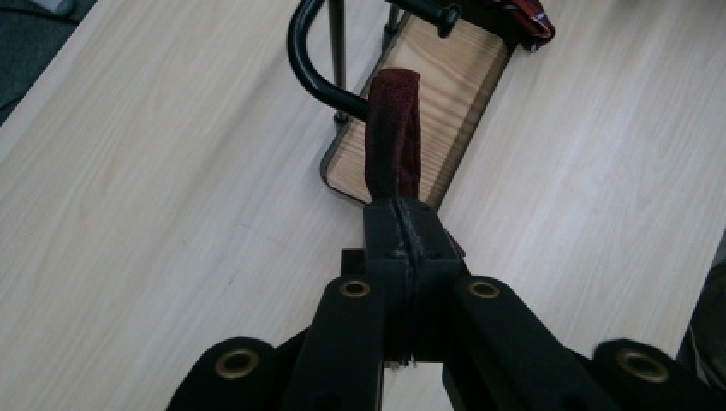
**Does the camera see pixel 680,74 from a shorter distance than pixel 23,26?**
yes

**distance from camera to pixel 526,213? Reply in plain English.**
31.6 cm.

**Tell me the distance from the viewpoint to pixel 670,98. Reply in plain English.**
Roughly 33.3 cm from the viewpoint.

